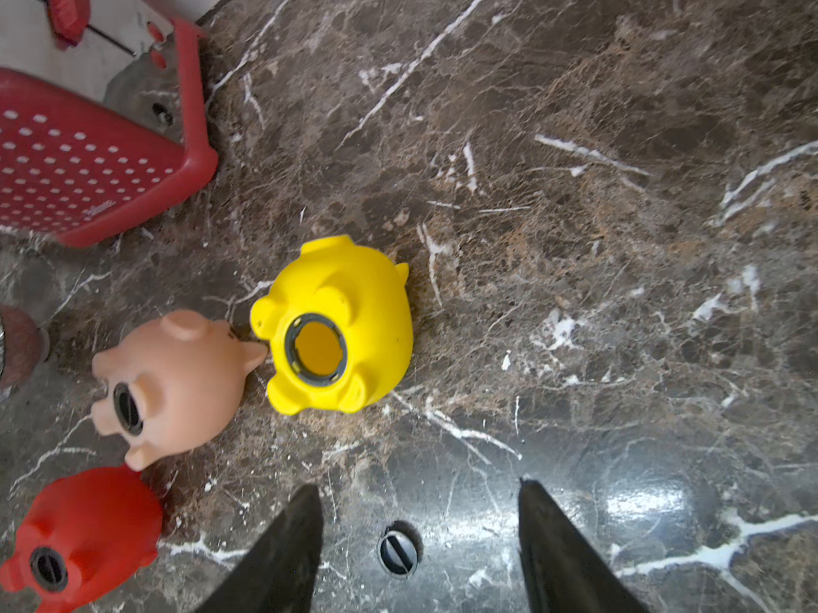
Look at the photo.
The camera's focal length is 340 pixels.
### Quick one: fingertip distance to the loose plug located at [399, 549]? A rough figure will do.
25 cm

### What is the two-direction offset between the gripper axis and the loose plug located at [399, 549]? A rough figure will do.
left 2 cm, then down 22 cm

